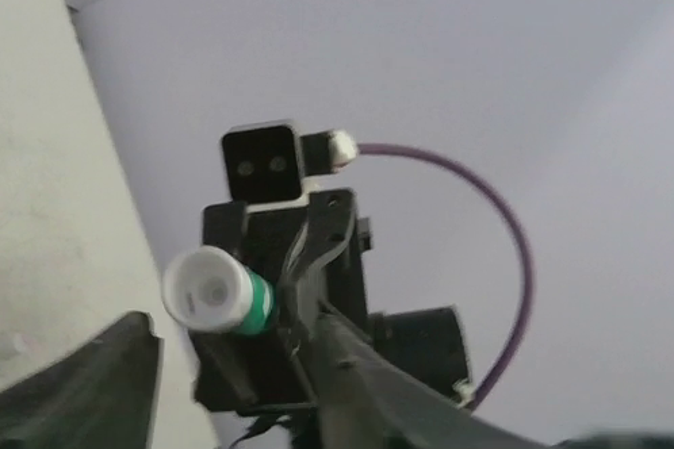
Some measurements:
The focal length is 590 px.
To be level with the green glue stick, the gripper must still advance 2 centimeters.
